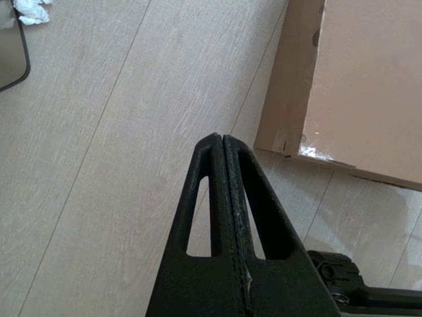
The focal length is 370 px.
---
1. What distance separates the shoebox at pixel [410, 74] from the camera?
Approx. 54.9 cm.
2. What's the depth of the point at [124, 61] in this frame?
Approx. 60.2 cm.
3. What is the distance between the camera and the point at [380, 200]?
Approx. 73.6 cm.
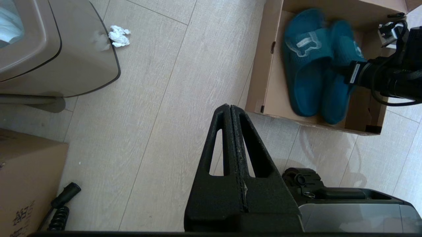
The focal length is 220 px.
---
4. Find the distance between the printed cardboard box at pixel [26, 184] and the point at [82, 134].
Approx. 17.2 cm.
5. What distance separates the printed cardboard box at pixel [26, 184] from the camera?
Approx. 45.3 cm.
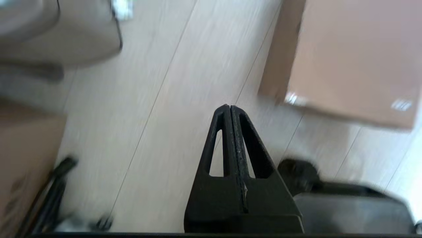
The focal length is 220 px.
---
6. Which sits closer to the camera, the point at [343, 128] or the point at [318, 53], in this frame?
The point at [318, 53].
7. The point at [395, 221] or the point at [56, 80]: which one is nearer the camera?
The point at [395, 221].
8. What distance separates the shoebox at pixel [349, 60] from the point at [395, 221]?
Approx. 37.1 cm.
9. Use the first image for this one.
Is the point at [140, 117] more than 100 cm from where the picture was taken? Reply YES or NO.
NO.
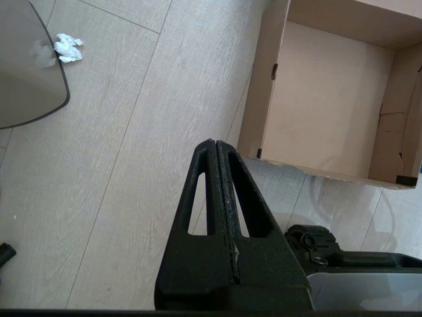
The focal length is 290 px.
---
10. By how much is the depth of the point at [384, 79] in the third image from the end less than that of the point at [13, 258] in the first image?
14.4 cm.
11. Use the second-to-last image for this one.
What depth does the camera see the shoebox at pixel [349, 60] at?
Approx. 48.6 cm.
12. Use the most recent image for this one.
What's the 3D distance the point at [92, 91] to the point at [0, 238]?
Approx. 36.2 cm.
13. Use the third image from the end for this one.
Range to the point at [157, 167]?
Approx. 63.0 cm.
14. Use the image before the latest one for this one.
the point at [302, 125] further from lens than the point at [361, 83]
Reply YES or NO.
YES.
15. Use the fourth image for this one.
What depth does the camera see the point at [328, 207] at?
Approx. 72.2 cm.
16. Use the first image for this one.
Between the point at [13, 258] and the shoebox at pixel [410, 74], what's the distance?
Approx. 68.1 cm.
